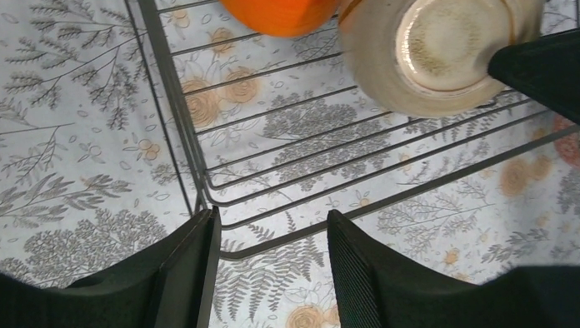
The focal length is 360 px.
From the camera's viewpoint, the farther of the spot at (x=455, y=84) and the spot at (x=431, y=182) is the spot at (x=431, y=182).
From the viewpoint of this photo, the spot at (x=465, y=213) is 40.5cm away.
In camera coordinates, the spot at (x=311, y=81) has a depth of 32.0cm.
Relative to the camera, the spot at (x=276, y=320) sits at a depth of 34.7cm.
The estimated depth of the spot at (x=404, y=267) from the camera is 8.5cm.
